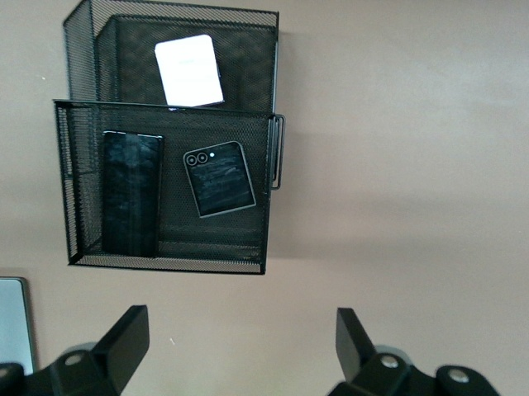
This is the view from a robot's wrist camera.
<question>Need the left-right offset of the phone seen at (133, 156) wrt the fingertips.</question>
<answer>Left by 6.1 inches.</answer>
<question>Approach-axis distance from fingertips to the phone seen at (133, 156), please.</question>
<answer>9.8 inches.</answer>
<question>Quick one: in the hand's frame, is the phone seen at (133, 156) up or down from the tool line, and how far?</question>
<answer>Up by 3.4 inches.</answer>
